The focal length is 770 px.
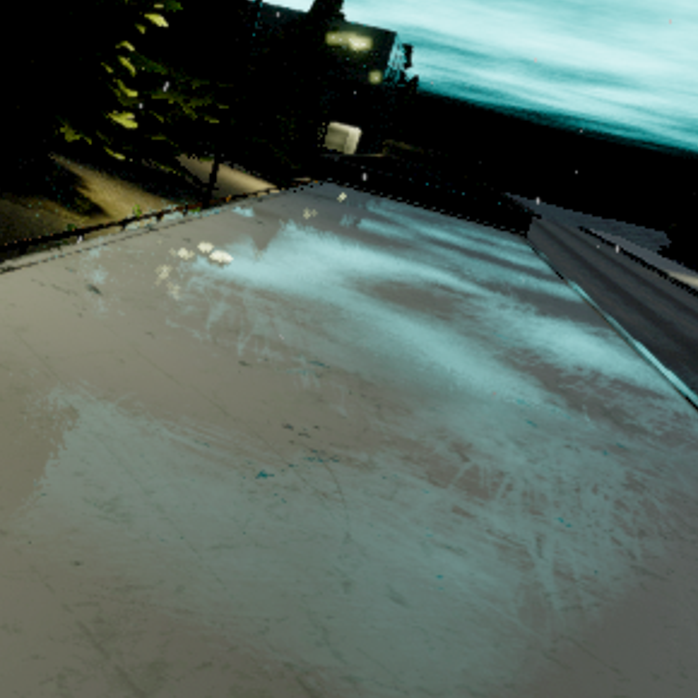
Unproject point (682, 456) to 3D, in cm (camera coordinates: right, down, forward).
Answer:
(96, 29, 267)

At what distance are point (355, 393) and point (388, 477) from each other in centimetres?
49

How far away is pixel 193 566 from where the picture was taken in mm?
1209

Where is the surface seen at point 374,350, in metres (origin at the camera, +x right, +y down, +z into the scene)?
(0.06, -0.01, 2.72)

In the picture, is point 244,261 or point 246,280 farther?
point 244,261

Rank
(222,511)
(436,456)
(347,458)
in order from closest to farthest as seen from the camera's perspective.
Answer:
1. (222,511)
2. (347,458)
3. (436,456)

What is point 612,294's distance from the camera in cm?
4670

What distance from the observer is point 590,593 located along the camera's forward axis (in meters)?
1.60

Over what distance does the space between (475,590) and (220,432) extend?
58 centimetres

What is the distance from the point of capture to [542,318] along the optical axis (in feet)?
14.3

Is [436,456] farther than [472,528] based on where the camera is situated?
Yes

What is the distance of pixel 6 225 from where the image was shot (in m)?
16.9

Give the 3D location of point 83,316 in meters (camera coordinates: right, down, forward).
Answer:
(-0.75, -0.09, 2.09)

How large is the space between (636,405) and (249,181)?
43.5m

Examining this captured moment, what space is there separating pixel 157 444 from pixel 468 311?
2595mm

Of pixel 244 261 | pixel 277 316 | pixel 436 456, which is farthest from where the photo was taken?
pixel 244 261

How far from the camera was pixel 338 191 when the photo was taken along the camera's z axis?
878 centimetres

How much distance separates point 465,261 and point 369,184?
5580 millimetres

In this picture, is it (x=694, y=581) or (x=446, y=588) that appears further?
(x=694, y=581)

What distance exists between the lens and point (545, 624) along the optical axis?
144 cm

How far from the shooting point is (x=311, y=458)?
172 cm

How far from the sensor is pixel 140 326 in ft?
7.12

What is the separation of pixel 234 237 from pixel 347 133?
225 ft
